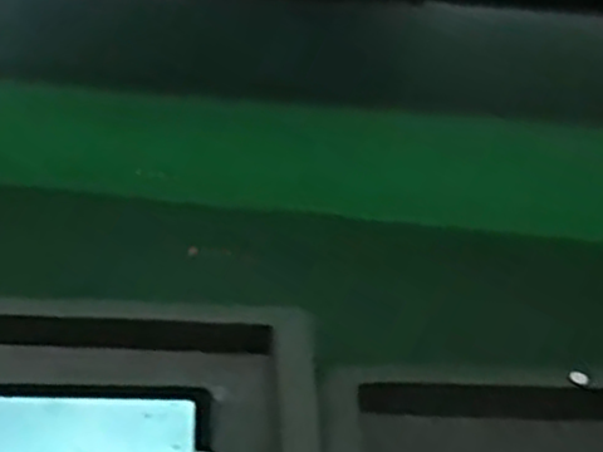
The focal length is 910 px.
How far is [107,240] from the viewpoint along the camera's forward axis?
0.562 meters

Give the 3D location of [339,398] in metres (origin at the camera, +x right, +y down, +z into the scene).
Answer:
(0.017, 0.082, 0.446)

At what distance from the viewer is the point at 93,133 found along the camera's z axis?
25.58 inches

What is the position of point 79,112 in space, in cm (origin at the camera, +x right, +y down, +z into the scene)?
(-16.4, -8.4, 66.0)

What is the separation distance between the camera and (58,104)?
664 mm

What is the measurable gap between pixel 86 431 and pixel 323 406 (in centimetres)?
11.4

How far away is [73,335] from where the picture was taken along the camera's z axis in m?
0.482

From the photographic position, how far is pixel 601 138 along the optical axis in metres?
0.637

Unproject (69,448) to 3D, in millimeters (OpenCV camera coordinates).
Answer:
(-109, 106, 420)

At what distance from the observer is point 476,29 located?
2.949 feet

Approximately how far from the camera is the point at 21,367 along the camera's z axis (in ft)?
1.538

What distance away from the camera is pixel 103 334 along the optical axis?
1.587 ft

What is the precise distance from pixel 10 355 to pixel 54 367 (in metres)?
0.025

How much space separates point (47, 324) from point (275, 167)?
21.4 cm

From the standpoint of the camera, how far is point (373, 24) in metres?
0.866
